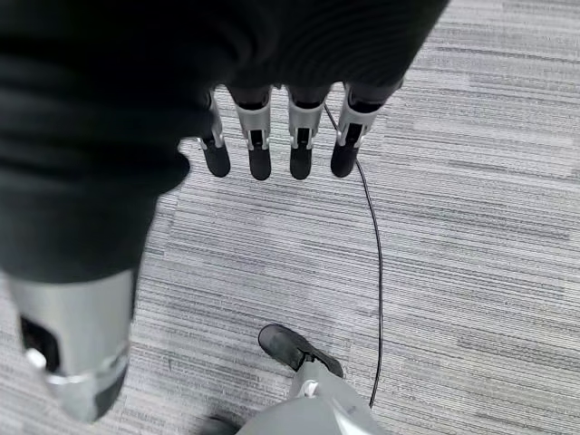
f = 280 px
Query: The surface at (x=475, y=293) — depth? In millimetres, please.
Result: The surface at (x=475, y=293) sits about 543 millimetres away.
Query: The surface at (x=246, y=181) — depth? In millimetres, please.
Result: The surface at (x=246, y=181) sits about 650 millimetres away.
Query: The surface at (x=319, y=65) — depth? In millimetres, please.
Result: The surface at (x=319, y=65) sits about 75 millimetres away.
